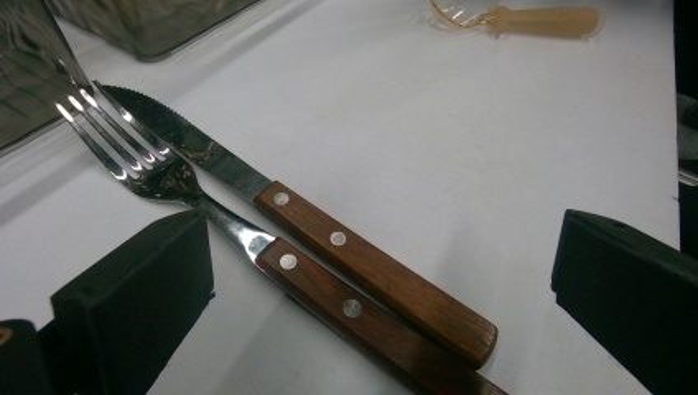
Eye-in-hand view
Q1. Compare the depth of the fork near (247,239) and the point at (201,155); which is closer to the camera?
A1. I'd say the fork near (247,239).

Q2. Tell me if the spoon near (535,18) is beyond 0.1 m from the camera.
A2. Yes.

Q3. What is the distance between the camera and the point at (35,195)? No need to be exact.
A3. 0.14 m or so.

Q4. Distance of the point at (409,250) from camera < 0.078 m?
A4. No.

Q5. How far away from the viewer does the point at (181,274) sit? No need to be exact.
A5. The camera is 0.07 m from the point at (181,274).

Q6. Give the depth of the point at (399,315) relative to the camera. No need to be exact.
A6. The point at (399,315) sits about 0.12 m away.

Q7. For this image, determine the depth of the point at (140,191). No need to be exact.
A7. That's 0.14 m.

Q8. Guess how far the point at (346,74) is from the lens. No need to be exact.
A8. I'd estimate 0.20 m.

